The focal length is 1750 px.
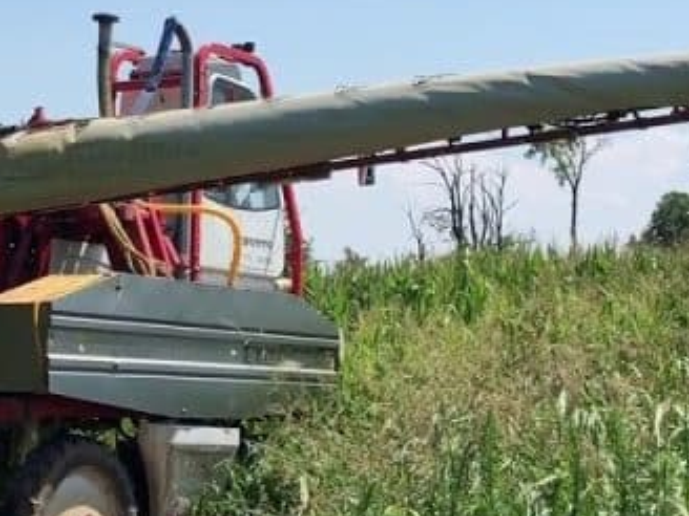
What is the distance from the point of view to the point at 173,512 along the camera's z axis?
31.0 ft

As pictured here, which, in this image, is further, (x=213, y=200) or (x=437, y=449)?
(x=213, y=200)

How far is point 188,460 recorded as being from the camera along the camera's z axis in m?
9.50

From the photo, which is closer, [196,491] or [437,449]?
[437,449]

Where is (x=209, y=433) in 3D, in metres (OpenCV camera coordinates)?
(-0.75, 0.96, 9.62)

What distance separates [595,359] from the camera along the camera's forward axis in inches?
407

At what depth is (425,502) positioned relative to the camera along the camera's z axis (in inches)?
248

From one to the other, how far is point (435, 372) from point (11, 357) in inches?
83.4

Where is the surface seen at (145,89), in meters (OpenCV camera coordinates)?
(-1.19, -1.01, 10.45)

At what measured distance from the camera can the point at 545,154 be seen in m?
9.27

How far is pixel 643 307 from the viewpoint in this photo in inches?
530

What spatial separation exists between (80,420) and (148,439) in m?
0.49

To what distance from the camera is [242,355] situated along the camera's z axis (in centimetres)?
990

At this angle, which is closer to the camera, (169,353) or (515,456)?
(515,456)

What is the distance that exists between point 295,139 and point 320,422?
2.50m

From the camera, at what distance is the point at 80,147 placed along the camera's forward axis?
8.44 m

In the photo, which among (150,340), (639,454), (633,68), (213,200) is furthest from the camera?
(213,200)

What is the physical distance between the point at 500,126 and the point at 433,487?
78.6 inches

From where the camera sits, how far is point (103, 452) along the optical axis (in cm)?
901

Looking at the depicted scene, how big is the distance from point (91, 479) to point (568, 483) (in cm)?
362

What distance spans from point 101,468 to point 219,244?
2.33 meters

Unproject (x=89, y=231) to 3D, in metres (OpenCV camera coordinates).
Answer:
(-1.50, -0.15, 10.25)

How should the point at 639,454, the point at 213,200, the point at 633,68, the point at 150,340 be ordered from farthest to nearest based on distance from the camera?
the point at 213,200 > the point at 150,340 > the point at 633,68 > the point at 639,454
